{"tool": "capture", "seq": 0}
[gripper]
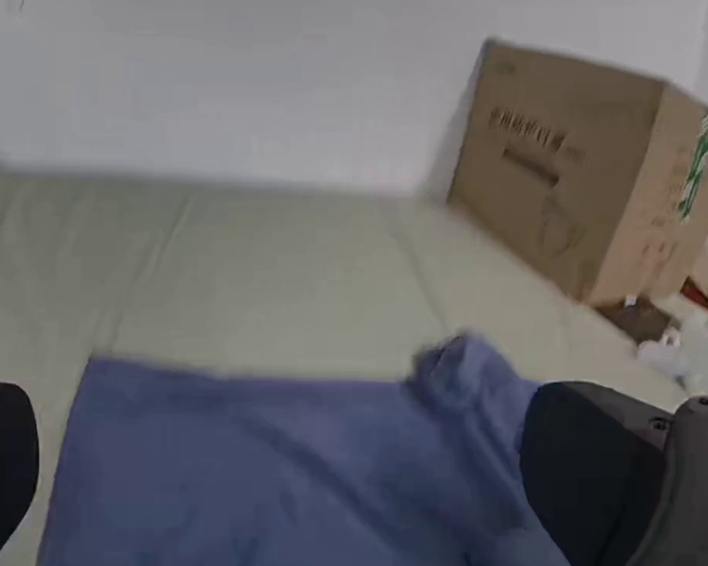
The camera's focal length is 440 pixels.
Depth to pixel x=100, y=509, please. 0.329 meters.
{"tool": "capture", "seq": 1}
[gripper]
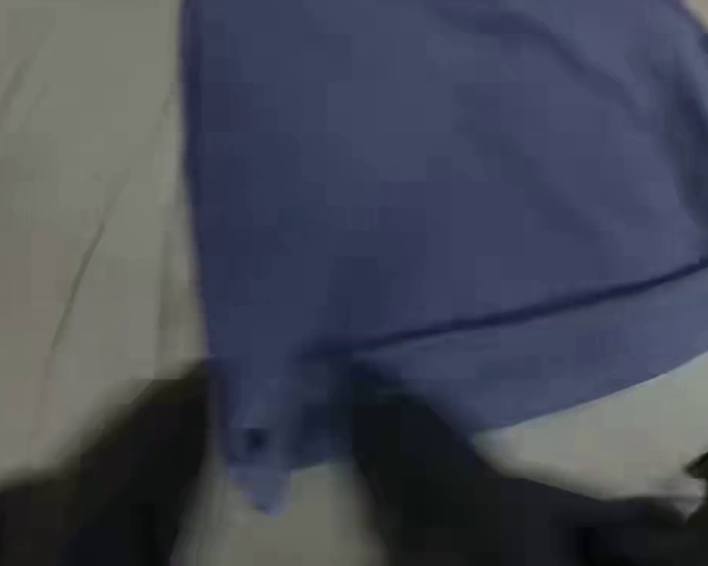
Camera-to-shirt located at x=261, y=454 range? 0.184 meters.
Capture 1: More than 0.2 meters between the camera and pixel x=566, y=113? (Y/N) Y.
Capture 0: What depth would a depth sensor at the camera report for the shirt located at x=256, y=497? 0.398 meters.
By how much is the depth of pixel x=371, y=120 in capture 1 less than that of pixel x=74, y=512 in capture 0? 0.101 meters.
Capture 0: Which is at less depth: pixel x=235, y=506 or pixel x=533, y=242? Pixel x=235, y=506.
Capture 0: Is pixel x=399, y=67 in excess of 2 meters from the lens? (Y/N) N.
